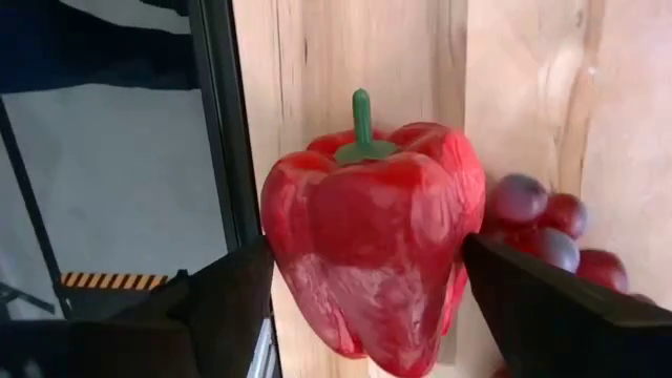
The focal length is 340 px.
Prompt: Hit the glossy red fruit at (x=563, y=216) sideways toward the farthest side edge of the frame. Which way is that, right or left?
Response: Left

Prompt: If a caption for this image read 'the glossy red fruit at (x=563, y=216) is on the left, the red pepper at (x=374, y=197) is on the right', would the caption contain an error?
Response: Yes

